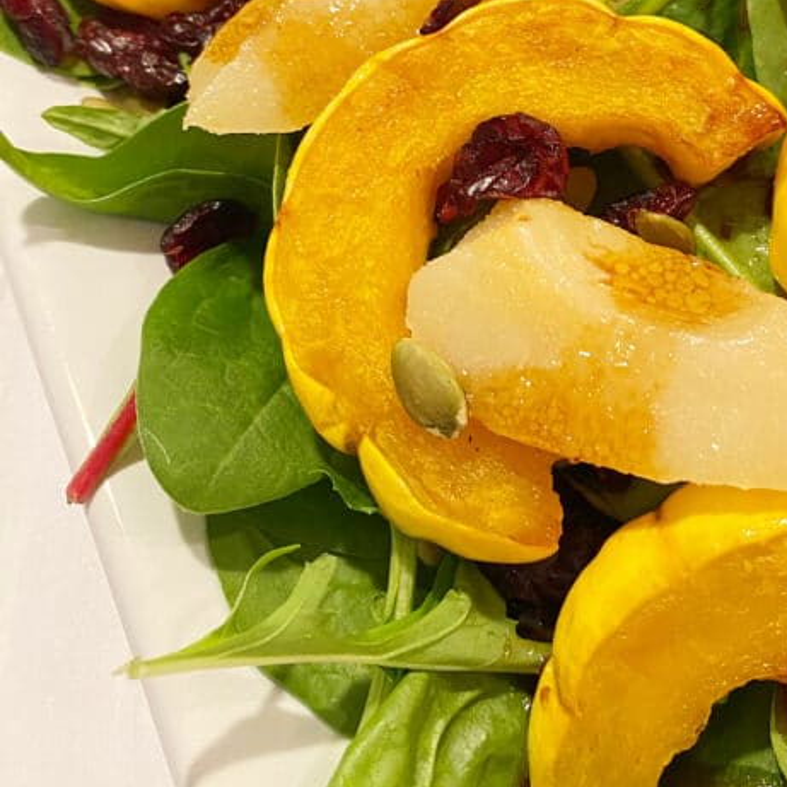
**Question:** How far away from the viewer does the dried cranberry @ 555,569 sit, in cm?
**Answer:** approximately 25.4 cm

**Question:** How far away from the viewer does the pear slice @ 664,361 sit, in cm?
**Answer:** approximately 23.9 cm

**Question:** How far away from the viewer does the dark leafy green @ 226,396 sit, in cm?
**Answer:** approximately 26.6 cm

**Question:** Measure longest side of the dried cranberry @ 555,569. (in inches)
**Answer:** approximately 0.7 in

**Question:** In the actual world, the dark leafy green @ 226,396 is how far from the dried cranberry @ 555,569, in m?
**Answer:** approximately 0.048 m

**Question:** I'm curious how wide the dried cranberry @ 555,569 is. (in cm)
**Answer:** approximately 1.1 cm

